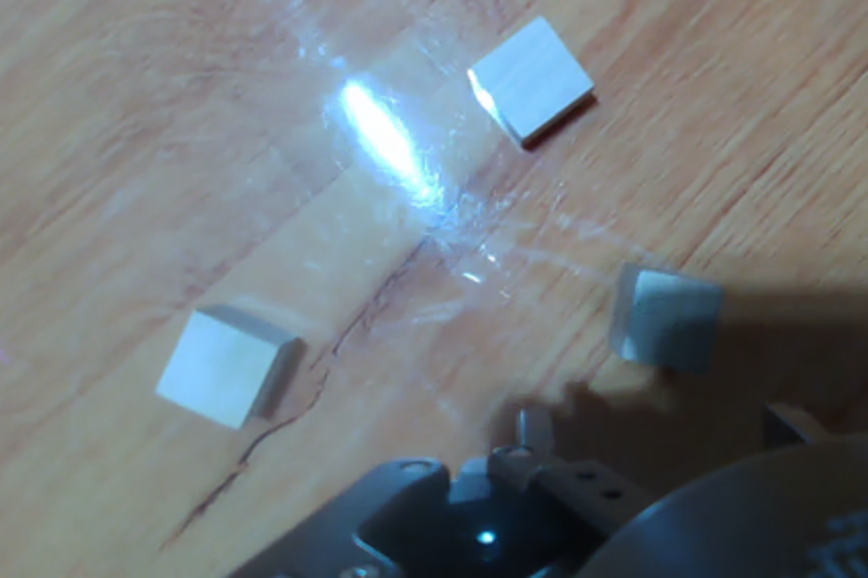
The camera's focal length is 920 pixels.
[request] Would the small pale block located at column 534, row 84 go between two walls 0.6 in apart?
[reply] nope
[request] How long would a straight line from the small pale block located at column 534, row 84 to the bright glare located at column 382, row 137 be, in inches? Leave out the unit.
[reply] 2.5
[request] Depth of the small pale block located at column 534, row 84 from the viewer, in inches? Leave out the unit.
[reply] 11.8
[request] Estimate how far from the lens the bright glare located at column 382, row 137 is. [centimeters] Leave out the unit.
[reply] 32.9
